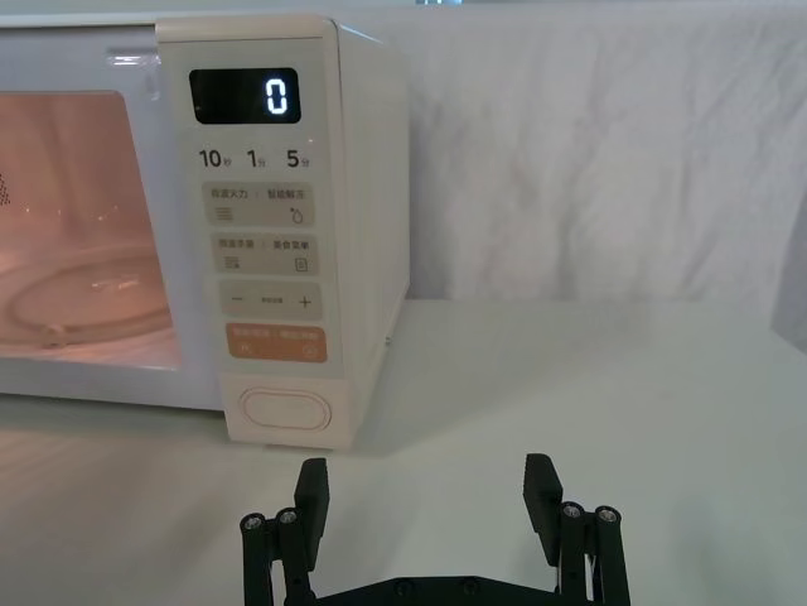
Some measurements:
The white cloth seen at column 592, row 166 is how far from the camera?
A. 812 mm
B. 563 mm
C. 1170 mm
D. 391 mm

B.

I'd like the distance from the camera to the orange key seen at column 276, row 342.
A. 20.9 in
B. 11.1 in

B.

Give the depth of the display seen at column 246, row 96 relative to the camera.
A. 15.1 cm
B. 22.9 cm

B.

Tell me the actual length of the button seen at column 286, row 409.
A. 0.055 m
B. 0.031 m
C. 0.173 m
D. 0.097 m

A.

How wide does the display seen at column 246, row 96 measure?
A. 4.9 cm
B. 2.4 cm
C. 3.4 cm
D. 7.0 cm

B.

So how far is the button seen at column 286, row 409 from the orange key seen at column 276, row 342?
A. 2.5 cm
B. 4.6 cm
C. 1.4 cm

B.

